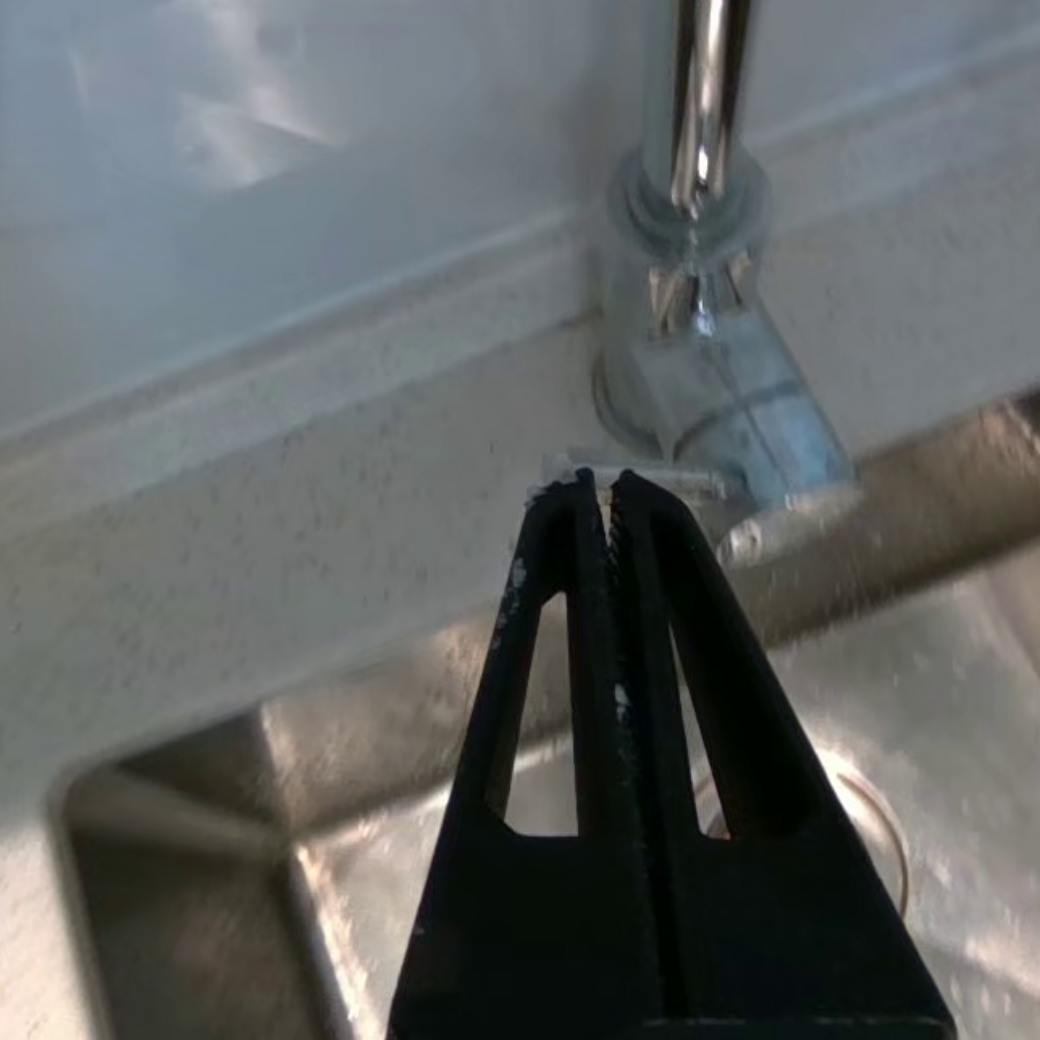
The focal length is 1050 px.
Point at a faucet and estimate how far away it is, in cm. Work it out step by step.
Pixel: (703, 396)
Opposite edges: (648, 44), (742, 522)
Apparent span = sqrt((742 - 648)**2 + (522 - 44)**2) = 487 px
Real span ~ 12.9 cm
Depth = focal length * real span / apparent span = 1050 * 12.9 / 487 = 27.8 cm
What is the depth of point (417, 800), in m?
0.562
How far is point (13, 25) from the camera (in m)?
0.230
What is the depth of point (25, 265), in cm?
29.0
